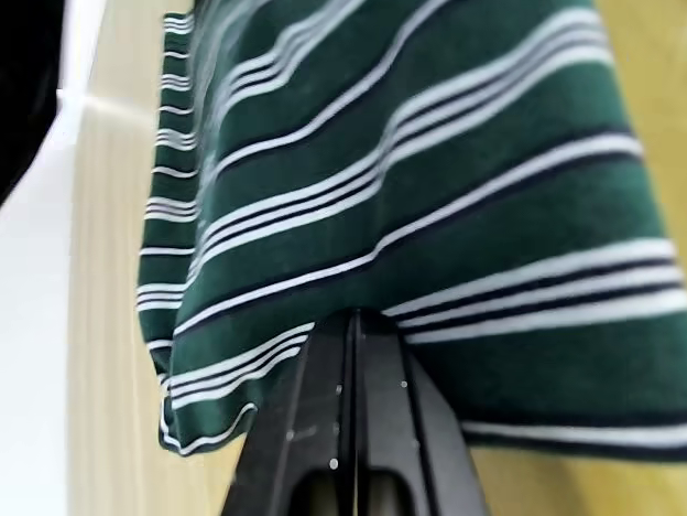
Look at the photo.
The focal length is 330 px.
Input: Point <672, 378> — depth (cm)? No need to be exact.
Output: 6 centimeters
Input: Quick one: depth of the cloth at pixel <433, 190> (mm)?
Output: 86 millimeters
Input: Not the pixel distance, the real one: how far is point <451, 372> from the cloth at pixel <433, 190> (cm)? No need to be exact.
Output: 5 centimeters
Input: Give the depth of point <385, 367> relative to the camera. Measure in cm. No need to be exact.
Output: 7 centimeters
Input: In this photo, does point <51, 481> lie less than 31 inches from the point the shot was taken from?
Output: yep
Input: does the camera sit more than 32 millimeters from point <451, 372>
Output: yep
